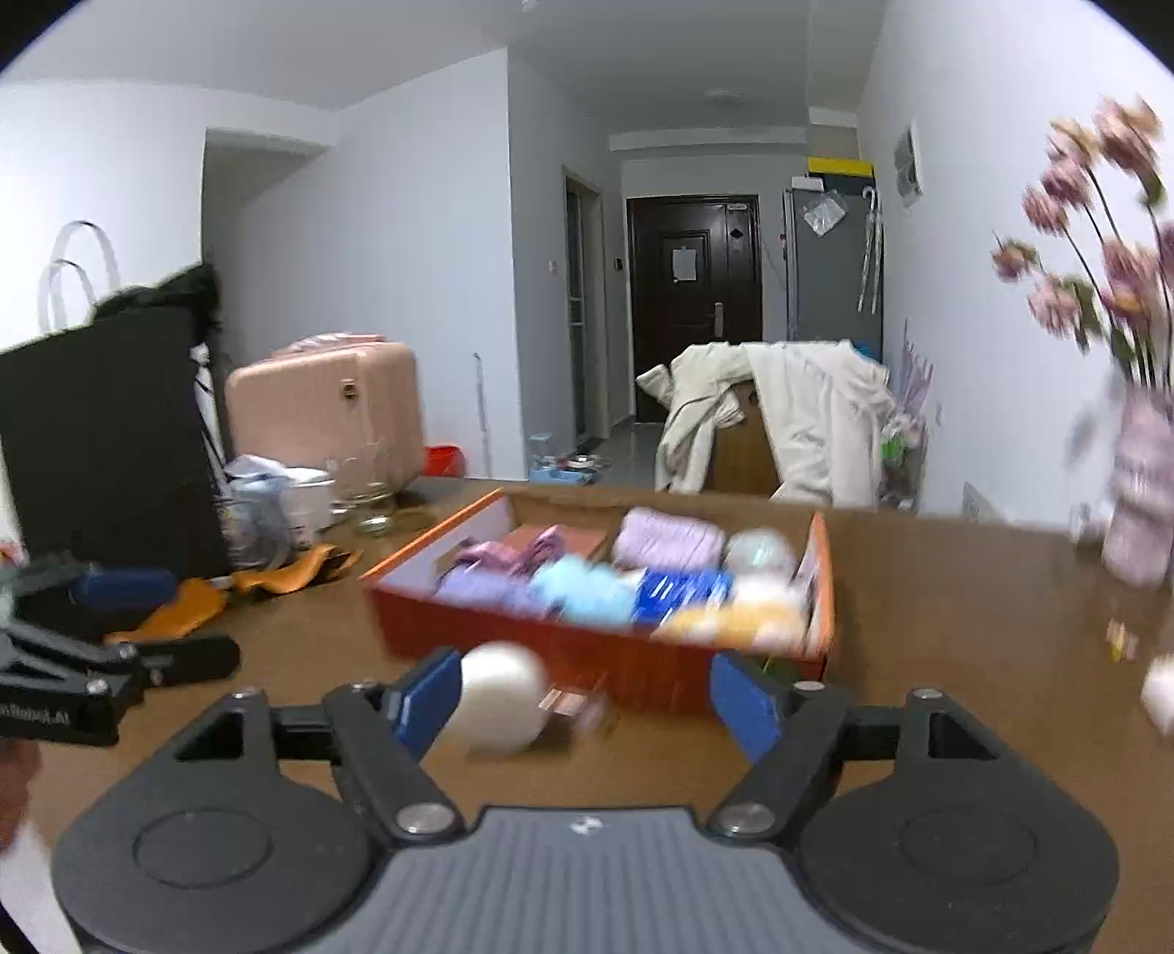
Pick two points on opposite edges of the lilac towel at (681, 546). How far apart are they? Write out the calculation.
Real size ≈ 9.8 cm
Edge pixels: (619, 533), (720, 555)
Size in pixels = √((720 - 619)² + (555 - 533)²) = 103 px
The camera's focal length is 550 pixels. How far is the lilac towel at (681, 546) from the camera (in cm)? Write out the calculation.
Depth = focal length · real size / size in pixels = 550 · 9.8 / 103 = 52.3 cm
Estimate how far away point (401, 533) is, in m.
0.668
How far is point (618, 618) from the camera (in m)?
0.400
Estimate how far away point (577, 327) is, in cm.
381.7
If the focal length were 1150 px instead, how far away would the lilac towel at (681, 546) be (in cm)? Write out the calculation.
Depth = focal length · real size / size in pixels = 1150 · 9.8 / 103 = 109.4 cm
